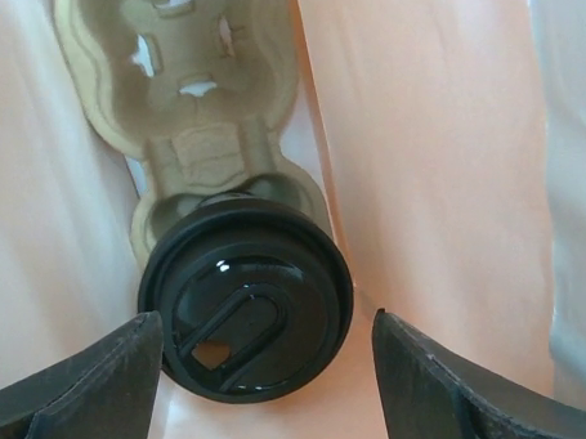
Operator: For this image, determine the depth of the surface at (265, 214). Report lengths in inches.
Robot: approximately 9 in
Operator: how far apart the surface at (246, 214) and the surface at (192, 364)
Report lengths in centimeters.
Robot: approximately 7 cm
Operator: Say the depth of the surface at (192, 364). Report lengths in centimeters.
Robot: approximately 22 cm
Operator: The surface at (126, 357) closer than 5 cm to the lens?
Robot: no
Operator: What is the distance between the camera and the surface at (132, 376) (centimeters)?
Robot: approximately 11 cm
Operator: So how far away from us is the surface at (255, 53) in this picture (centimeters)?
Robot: approximately 31 cm
